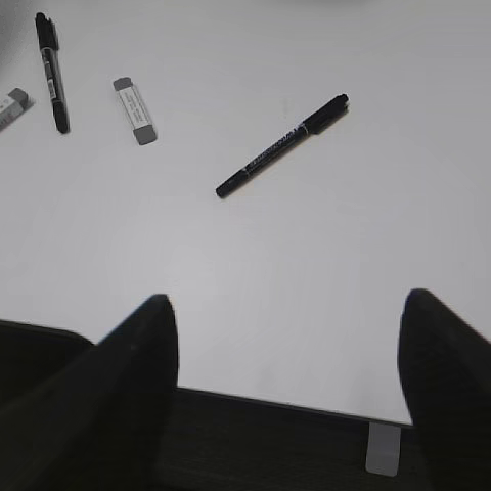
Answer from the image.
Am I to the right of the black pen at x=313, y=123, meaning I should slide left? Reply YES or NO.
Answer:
NO
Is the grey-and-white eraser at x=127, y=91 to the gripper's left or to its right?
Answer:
Left, no doubt.
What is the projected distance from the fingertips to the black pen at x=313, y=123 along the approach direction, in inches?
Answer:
That'd be 11.8 inches.
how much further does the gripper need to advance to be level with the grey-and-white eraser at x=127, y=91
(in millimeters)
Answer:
Something like 328 millimeters.
